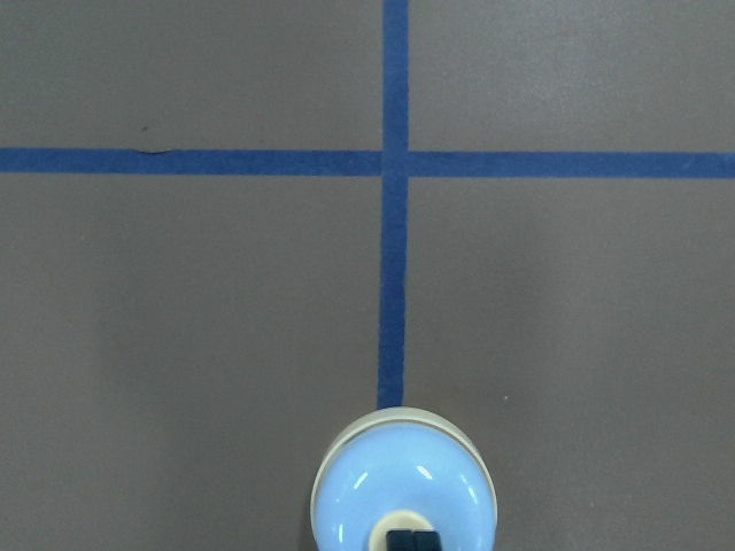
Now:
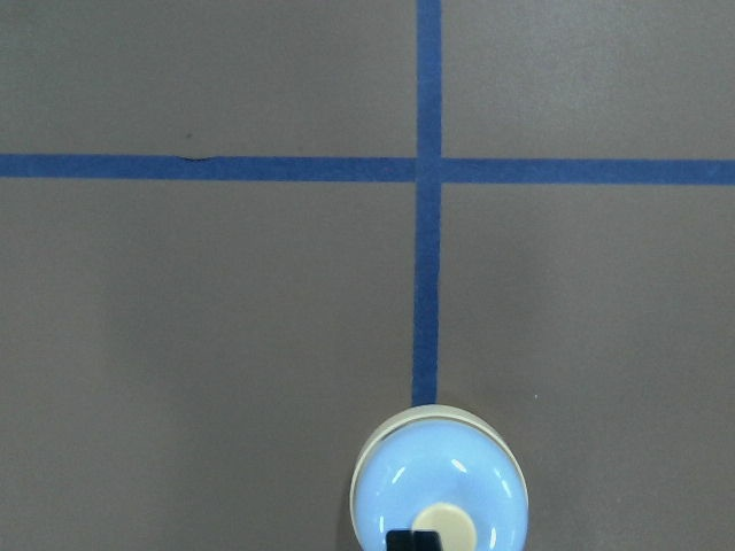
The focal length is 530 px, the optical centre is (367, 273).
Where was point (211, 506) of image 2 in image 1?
[169, 516]
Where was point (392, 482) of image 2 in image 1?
[353, 489]
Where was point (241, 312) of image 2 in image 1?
[200, 312]
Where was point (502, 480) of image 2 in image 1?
[468, 486]
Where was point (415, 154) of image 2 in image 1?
[380, 147]
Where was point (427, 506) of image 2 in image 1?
[389, 514]
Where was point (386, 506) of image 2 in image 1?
[346, 514]
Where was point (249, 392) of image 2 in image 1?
[209, 395]
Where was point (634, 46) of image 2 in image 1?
[606, 35]
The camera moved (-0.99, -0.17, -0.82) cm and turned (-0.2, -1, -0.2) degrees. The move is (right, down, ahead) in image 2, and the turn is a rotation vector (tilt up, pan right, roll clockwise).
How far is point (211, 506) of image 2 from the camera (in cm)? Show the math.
Same point in image 1: (169, 516)
Lens distortion: small
Corrected for the turn = (169, 516) rotated by (0.2, 1, 0.2) degrees = (179, 512)
Parallax in x = 179 - 211 = -32 px
Pixels from centre = 179 - 367 = -188 px
Depth = (focal length * move right - pixels from centre * move ahead) / parallax = (530 * (-0.99) - (-188) * (-0.82)) / (-32) = (-524.7 - 154.16) / (-32) = -678.86 / (-32) = 21.2 cm
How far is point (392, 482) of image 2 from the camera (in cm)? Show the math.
Same point in image 1: (353, 489)
Lens distortion: small
Corrected for the turn = (353, 489) rotated by (0.2, 1, 0.2) degrees = (362, 487)
Parallax in x = 362 - 392 = -30 px
Pixels from centre = 362 - 367 = -5 px
Depth = (focal length * move right - pixels from centre * move ahead) / parallax = (530 * (-0.99) - (-5) * (-0.82)) / (-30) = (-524.7 - 4.1) / (-30) = -528.8 / (-30) = 17.6 cm
